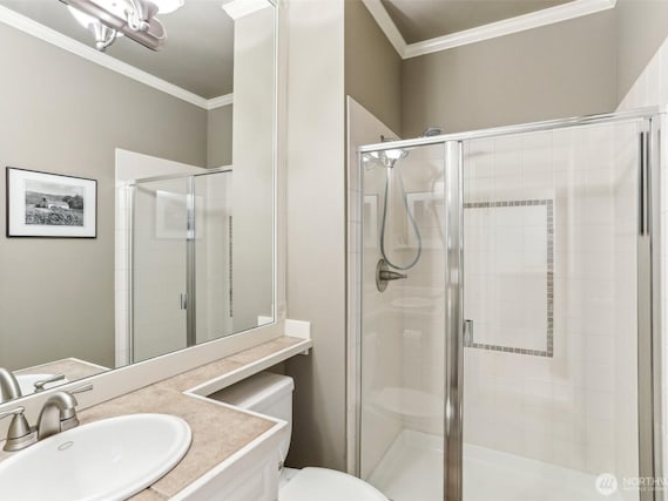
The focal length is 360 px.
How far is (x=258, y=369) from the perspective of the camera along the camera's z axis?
142 centimetres

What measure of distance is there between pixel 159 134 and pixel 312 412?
55.4 inches

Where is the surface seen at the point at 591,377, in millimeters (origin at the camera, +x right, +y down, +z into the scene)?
(1197, 591, 1693)

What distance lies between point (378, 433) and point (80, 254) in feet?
5.38

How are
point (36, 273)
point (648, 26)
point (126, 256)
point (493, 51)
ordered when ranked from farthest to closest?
point (493, 51) > point (648, 26) > point (126, 256) > point (36, 273)

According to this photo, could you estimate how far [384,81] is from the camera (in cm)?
216

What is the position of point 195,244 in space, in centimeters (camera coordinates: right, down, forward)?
(-56, -2, 144)

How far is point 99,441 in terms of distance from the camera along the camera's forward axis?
2.90 feet

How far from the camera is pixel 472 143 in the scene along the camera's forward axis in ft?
5.32

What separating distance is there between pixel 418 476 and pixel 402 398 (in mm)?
384

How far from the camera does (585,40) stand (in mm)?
2034

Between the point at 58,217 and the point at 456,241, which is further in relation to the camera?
the point at 456,241

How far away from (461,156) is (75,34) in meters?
1.48

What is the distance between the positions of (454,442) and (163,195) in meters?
1.66

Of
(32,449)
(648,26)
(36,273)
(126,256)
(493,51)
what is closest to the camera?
(32,449)

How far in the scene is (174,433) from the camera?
0.87 m

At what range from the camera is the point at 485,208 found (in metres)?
1.73

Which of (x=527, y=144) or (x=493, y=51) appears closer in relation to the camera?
(x=527, y=144)

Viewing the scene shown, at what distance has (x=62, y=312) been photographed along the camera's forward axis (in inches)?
39.6

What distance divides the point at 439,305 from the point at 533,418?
74cm

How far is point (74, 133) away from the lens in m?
1.01

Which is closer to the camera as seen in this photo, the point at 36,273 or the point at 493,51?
the point at 36,273

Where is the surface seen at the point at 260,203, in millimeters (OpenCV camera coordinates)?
(-354, -225, 1707)
